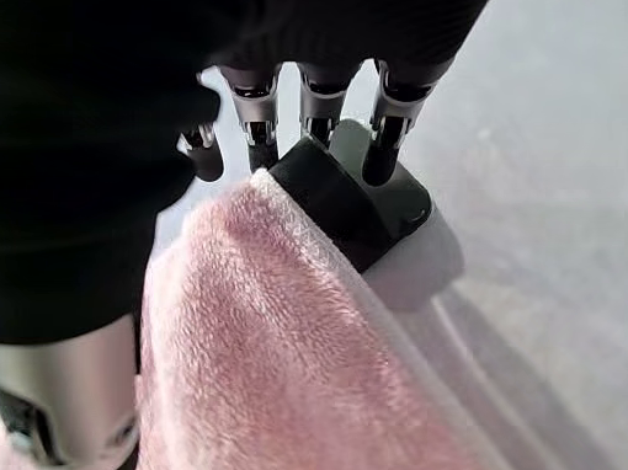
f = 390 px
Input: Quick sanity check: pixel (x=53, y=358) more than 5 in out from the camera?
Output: no
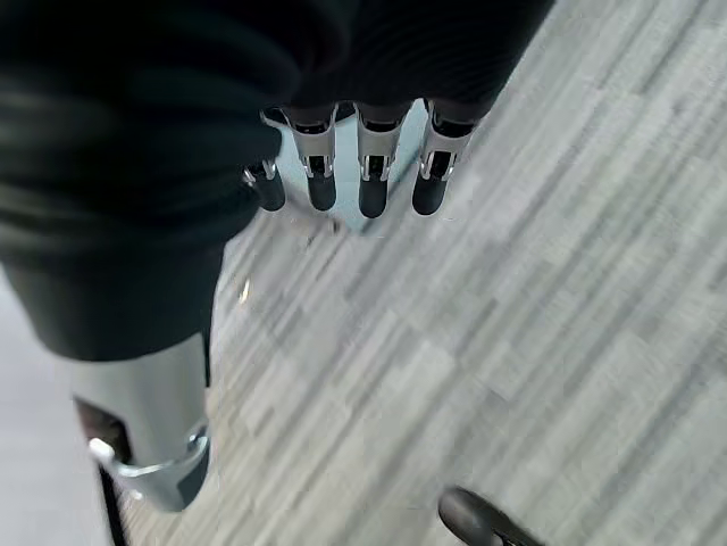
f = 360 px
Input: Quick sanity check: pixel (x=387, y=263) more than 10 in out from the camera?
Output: yes
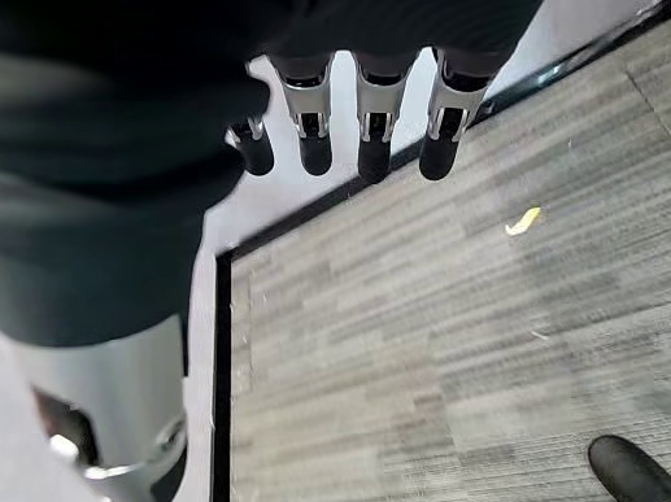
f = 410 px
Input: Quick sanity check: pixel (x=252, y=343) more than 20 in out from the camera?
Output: yes
